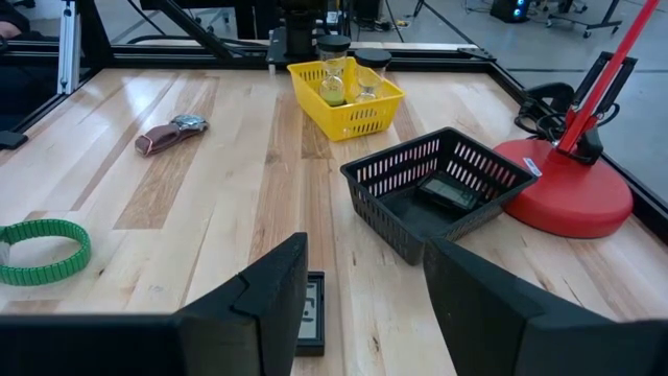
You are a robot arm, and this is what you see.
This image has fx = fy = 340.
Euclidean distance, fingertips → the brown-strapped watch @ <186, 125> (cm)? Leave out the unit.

39.6

